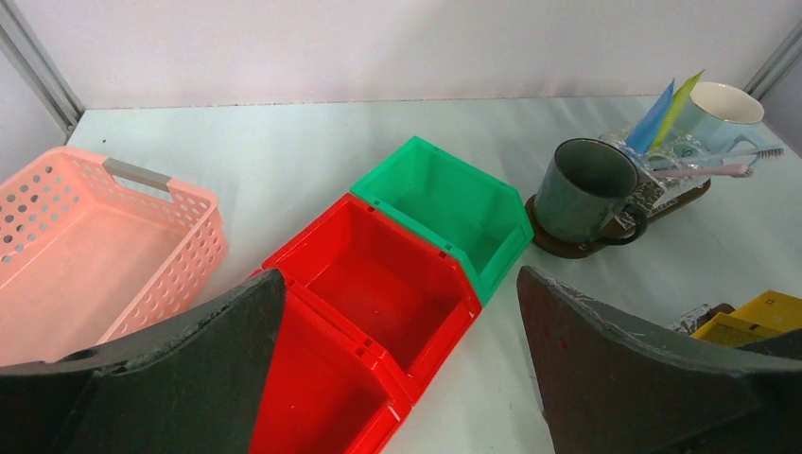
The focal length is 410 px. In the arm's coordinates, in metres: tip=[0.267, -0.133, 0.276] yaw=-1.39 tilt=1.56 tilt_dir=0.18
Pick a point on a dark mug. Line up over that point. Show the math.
Dark mug: at (600, 170)
Going straight down, the gripper lands at: (382, 435)
Error right in the picture ≈ 0.239 m
Error up in the picture ≈ 0.266 m
Picture right, in the arm's axes = (cos(yaw), sin(yaw)) = (cos(-1.39), sin(-1.39)) = (0.180, -0.984)
Picture up, in the arm's axes = (-sin(yaw), cos(yaw)) = (0.984, 0.180)
Move = error right · picture right + error up · picture up = 0.239 · (0.180, -0.984) + 0.266 · (0.984, 0.180) = (0.305, -0.187) m
Goal = tip + move = (0.267, -0.133) + (0.305, -0.187) = (0.572, -0.320) m
Length of the move = √(0.305² + (-0.187)²) = 0.358 m
Lined up to begin with (within 0.02 m)? 0.358 ≥ 0.02, so no
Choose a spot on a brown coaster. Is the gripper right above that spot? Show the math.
Brown coaster: at (555, 246)
Going straight down, the gripper lands at: (382, 435)
Error right in the picture ≈ 0.192 m
Error up in the picture ≈ 0.202 m
Picture right, in the arm's axes = (cos(yaw), sin(yaw)) = (cos(-1.39), sin(-1.39)) = (0.180, -0.984)
Picture up, in the arm's axes = (-sin(yaw), cos(yaw)) = (0.984, 0.180)
Move = error right · picture right + error up · picture up = 0.192 · (0.180, -0.984) + 0.202 · (0.984, 0.180) = (0.233, -0.153) m
Goal = tip + move = (0.267, -0.133) + (0.233, -0.153) = (0.500, -0.286) m
Length of the move = √(0.233² + (-0.153)²) = 0.279 m
Lined up (within 0.02 m)? 0.279 ≥ 0.02, so no
